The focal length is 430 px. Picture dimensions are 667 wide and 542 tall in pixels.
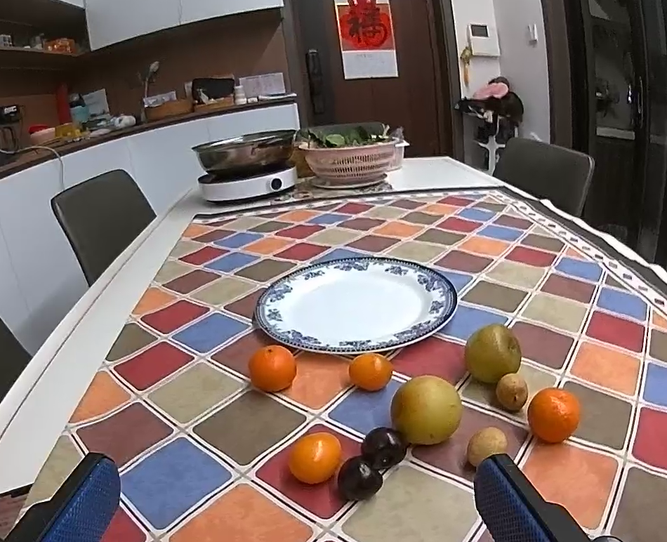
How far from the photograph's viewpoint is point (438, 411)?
261mm

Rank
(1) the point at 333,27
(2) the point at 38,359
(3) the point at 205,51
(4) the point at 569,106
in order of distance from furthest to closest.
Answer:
(1) the point at 333,27 → (3) the point at 205,51 → (4) the point at 569,106 → (2) the point at 38,359

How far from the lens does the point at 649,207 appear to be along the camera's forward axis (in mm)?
1435

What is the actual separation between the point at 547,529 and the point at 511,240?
630 mm

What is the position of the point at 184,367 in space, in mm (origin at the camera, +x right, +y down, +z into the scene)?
(-144, 91, 393)

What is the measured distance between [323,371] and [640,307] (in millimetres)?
391

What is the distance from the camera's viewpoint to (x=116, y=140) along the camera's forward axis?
71.98 inches

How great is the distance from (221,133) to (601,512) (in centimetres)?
215.8

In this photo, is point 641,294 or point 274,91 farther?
point 274,91

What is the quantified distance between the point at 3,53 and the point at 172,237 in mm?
1380

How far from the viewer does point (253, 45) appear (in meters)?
2.127

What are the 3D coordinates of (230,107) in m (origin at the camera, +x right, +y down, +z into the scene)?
(-0.496, -0.839, 2.029)

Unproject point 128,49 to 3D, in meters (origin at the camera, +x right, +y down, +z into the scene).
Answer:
(-1.069, -1.262, 1.958)

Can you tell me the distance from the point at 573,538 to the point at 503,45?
2719 millimetres

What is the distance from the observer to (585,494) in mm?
217

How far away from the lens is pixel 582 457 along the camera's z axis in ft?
0.810

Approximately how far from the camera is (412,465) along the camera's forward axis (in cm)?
26.3

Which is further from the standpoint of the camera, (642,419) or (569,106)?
(569,106)

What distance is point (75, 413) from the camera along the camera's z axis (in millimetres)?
328

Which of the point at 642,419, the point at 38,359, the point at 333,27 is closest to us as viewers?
the point at 642,419

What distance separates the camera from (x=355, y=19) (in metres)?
2.302

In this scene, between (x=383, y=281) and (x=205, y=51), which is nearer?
(x=383, y=281)

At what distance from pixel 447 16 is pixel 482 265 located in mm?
2270
